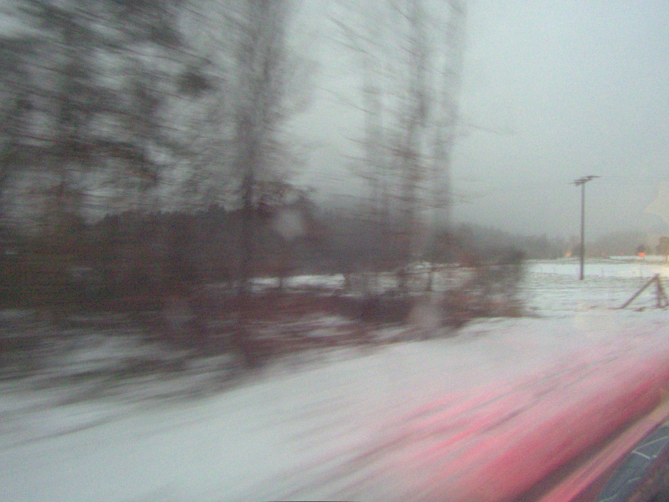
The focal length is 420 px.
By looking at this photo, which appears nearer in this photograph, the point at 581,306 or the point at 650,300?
the point at 581,306

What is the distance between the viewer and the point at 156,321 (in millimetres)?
10481

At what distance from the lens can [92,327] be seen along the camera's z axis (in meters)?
12.1

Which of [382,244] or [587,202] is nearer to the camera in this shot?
[382,244]

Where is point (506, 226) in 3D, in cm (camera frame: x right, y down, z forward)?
(581, -79, 1433)

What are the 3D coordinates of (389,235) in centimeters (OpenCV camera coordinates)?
(168, -46, 1271)

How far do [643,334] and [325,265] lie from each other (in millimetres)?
8724

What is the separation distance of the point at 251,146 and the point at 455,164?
734 centimetres

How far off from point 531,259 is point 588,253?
4409 cm

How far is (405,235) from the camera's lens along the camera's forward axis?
40.6ft

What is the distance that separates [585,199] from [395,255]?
5025 cm

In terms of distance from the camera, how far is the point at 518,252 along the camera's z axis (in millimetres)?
15131

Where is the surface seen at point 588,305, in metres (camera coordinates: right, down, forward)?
(11.31, 2.34, 19.21)

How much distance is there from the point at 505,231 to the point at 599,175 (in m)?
45.7

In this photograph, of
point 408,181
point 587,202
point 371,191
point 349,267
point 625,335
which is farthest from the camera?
point 587,202

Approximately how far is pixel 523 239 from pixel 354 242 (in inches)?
239

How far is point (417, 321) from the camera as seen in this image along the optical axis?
12499 millimetres

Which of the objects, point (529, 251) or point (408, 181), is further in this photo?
point (529, 251)

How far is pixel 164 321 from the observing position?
10.00 m

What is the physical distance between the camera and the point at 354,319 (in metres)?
13.0

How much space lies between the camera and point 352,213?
1230 cm

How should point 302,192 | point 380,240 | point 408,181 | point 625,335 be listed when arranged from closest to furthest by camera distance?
1. point 625,335
2. point 380,240
3. point 408,181
4. point 302,192

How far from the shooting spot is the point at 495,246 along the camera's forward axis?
585 inches
